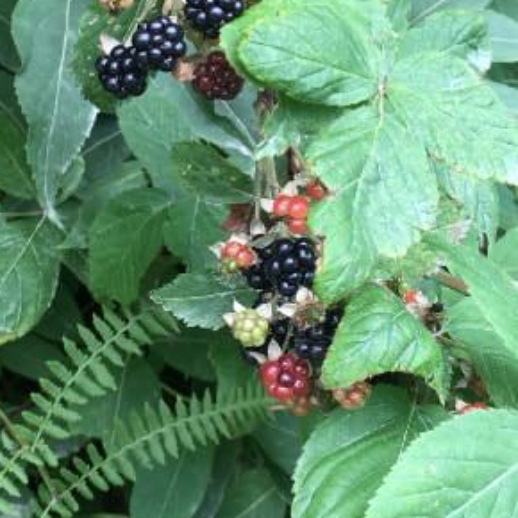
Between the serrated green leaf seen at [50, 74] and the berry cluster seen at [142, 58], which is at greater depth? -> The serrated green leaf
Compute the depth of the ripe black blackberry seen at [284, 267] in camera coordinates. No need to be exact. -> 0.54 m
